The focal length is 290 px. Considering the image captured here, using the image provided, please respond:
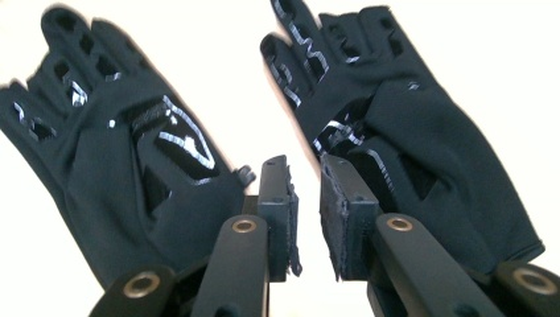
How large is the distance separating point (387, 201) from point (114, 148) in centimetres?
16.3

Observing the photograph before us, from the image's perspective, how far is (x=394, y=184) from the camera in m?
0.163

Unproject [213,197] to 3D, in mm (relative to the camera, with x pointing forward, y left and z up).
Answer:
(164, 38, -22)

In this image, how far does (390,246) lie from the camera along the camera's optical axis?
0.205ft

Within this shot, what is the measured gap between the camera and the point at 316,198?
0.177m

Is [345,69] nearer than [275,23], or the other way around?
[345,69]

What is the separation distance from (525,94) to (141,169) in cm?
25.2

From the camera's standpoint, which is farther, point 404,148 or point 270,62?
point 270,62

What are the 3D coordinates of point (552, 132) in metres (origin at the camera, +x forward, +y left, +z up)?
(0.185, -0.177, 0.017)

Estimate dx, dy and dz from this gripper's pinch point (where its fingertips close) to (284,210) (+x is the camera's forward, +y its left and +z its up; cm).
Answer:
(-3.5, 0.7, -0.8)

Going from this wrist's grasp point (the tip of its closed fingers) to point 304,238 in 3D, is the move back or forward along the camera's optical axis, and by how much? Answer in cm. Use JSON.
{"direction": "forward", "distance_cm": 6.0}

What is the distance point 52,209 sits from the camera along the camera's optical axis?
0.584 ft

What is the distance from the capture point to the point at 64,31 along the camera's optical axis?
19.2 centimetres

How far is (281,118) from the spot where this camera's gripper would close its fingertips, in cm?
8.3

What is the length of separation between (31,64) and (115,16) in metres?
0.067

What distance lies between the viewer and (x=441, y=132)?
0.170 m

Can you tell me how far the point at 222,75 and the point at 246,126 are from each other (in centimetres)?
4.0

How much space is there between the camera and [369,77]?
0.180 meters

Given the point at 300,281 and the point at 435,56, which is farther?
the point at 435,56

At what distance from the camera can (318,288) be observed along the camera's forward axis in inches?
6.53

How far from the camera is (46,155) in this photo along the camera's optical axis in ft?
0.567

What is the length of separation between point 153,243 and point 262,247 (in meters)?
0.118

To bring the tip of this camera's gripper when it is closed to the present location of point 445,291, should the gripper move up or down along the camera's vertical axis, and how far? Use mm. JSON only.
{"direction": "down", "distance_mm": 17}

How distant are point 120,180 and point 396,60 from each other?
186mm

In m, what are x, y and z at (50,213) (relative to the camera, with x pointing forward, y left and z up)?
(0.177, 0.142, -0.034)
